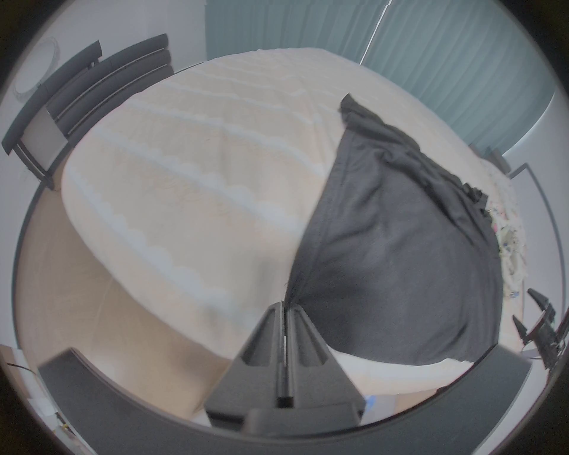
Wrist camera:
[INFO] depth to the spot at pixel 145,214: 10.2 cm
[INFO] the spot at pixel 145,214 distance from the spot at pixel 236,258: 9.0 cm
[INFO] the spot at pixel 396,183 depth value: 14.6 cm
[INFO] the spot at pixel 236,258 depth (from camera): 10.4 cm
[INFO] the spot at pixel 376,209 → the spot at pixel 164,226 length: 18.2 cm
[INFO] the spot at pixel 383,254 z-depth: 11.6 cm
